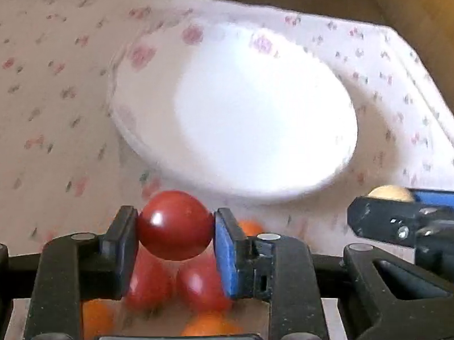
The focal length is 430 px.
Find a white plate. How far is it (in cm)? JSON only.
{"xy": [235, 111], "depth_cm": 32.9}
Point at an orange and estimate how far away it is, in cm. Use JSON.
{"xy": [95, 311], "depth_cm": 18.6}
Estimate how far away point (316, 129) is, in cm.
32.0
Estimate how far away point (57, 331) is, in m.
0.064
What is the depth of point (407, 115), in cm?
37.3
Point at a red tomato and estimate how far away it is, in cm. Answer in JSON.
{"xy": [174, 227], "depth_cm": 14.2}
